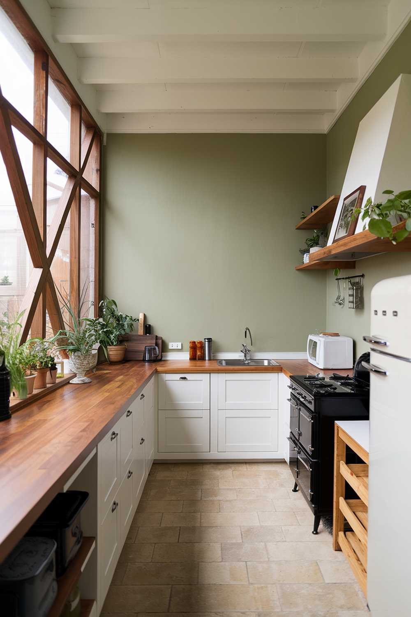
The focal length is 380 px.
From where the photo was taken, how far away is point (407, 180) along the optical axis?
7.14 ft

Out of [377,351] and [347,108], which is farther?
[347,108]

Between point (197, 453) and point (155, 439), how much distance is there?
40 centimetres

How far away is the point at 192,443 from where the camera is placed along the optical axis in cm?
339

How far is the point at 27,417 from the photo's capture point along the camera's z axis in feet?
6.01

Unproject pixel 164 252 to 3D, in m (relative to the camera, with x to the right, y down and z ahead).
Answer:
(-0.43, -0.58, 3.90)

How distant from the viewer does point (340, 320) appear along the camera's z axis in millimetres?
3553

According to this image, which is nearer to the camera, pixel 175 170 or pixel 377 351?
pixel 377 351

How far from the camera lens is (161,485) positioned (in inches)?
119

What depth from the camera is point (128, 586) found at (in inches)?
74.3

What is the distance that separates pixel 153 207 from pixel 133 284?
0.82 meters

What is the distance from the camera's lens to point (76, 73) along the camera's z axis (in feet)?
10.1

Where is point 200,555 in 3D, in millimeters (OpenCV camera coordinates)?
(-27, 1401, 2135)

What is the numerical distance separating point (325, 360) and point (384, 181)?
60.4 inches

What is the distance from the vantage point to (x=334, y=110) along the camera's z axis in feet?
11.7

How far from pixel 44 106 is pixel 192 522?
9.52ft

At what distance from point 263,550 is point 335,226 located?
2224 millimetres

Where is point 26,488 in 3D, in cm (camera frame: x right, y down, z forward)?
(-54, 54, 114)

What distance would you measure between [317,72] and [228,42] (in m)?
0.75

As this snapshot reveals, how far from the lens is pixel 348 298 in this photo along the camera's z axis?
3330 mm

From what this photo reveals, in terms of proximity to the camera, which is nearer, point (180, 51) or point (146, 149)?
point (180, 51)

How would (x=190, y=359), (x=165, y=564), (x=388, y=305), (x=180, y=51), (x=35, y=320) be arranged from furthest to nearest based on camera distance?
(x=190, y=359) > (x=180, y=51) > (x=35, y=320) > (x=165, y=564) > (x=388, y=305)

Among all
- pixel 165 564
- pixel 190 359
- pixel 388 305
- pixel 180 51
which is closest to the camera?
pixel 388 305
